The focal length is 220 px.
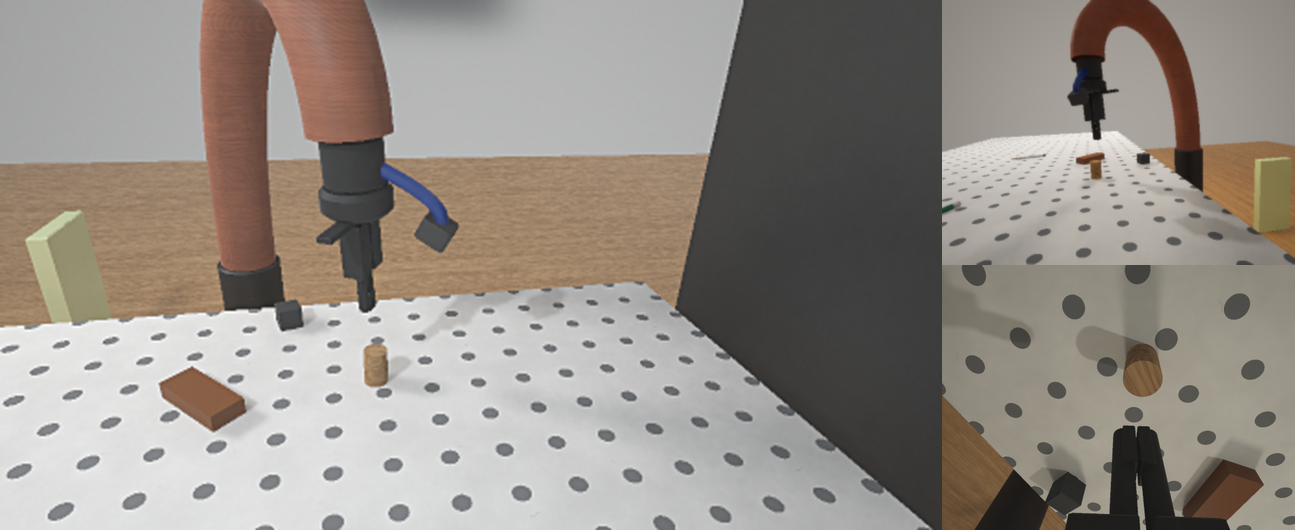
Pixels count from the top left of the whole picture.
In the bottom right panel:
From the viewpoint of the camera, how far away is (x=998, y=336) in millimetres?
178

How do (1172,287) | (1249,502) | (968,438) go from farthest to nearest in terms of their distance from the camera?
(968,438) → (1249,502) → (1172,287)

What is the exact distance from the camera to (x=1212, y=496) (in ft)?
0.728

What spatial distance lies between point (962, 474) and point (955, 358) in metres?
1.715

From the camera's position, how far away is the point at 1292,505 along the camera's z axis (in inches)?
9.65

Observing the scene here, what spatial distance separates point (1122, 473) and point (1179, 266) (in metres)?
0.137

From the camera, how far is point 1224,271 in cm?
14.4

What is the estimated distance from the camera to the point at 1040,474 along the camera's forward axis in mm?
255

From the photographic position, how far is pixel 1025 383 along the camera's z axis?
0.648ft

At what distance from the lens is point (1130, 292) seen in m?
0.155

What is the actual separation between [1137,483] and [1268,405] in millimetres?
153

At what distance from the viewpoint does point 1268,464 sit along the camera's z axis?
21.9 centimetres

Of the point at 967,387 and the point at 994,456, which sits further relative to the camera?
the point at 994,456

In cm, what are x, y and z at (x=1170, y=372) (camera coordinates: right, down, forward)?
(4.3, -2.1, 18.1)

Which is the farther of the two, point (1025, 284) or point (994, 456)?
point (994, 456)

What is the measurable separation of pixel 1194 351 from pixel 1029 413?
0.524ft

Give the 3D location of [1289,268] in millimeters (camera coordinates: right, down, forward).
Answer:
(109, -82, 141)
